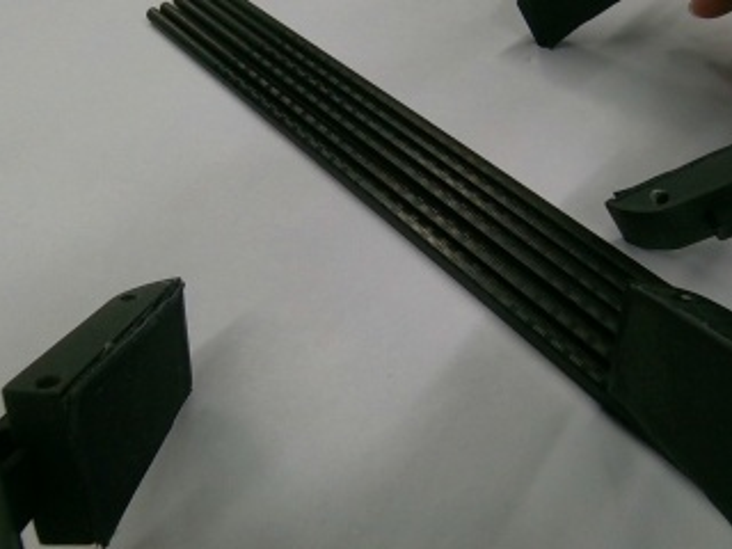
(1) Checking: how far is the spot at pixel (67,479) from my camera right now?
Solution: Its depth is about 59 millimeters.
(2) depth check: the spot at pixel (561,344) vs the rods seen at (422,172), which is farther
Solution: It's the rods seen at (422,172).
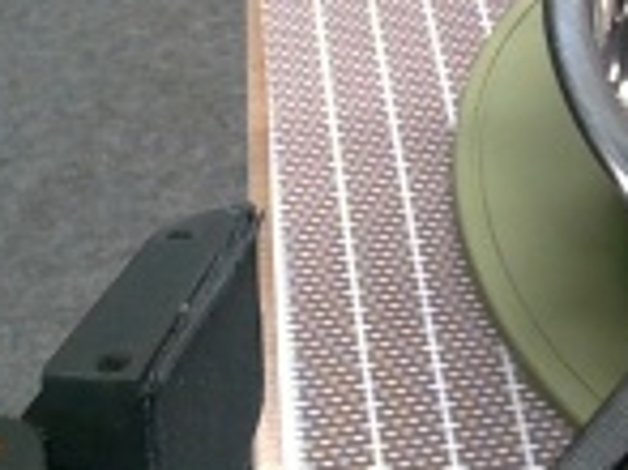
(3) Checking: how far is the spot at pixel (23,463) from my camera right now?
Solution: Its depth is about 69 millimeters.
(4) depth check: the spot at pixel (309,57) vs the spot at pixel (36,331), which is farther
Solution: It's the spot at pixel (36,331).
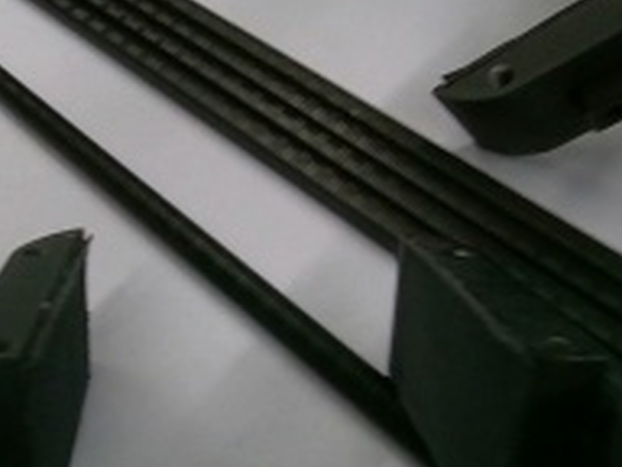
(5) Checking: how far is the spot at pixel (571,254) from my camera right now?
Solution: Its depth is about 127 millimeters.
(6) depth check: the spot at pixel (558,66) vs the spot at pixel (335,66), which is farther
Solution: It's the spot at pixel (335,66).
